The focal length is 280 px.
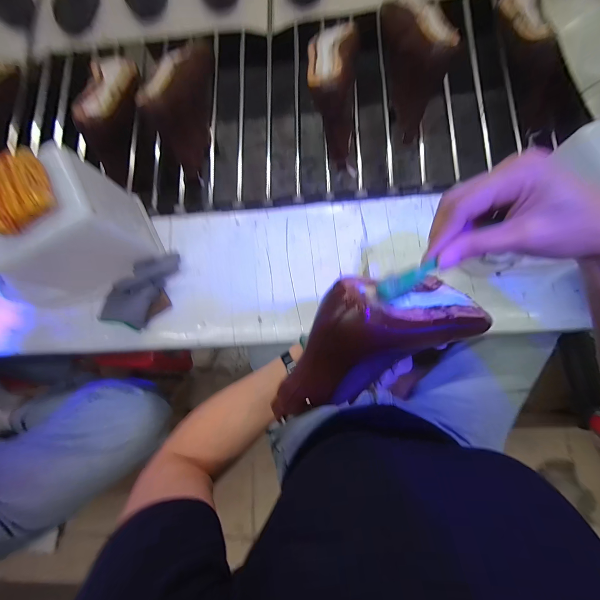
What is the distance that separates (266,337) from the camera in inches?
18.37

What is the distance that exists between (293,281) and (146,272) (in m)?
0.246

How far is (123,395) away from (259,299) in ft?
1.049

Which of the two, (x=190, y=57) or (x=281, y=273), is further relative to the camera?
(x=190, y=57)

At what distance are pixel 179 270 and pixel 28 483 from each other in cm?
46.9

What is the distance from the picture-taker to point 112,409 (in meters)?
0.520

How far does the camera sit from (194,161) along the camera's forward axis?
1.829 feet

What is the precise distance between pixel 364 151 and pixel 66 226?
0.649m

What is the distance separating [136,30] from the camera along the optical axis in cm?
63.7

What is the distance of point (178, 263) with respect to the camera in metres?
0.491

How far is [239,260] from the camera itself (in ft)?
1.617

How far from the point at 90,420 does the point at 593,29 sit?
0.981 metres

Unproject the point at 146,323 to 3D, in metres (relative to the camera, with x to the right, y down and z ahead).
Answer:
(-0.260, 0.040, 0.481)

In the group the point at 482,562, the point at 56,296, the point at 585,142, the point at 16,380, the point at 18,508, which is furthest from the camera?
the point at 16,380

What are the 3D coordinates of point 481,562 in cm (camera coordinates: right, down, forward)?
(14.5, 20.9, 22.7)

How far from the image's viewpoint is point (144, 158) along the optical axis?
59.1 centimetres

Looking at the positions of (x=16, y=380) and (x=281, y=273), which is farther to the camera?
(x=16, y=380)

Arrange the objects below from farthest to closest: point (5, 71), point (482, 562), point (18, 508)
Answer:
1. point (5, 71)
2. point (18, 508)
3. point (482, 562)

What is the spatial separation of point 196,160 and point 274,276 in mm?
293

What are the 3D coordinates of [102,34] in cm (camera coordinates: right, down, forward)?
(-45.8, -61.7, 66.1)

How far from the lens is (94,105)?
498 millimetres

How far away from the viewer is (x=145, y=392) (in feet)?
1.816

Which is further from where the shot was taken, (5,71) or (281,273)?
(5,71)
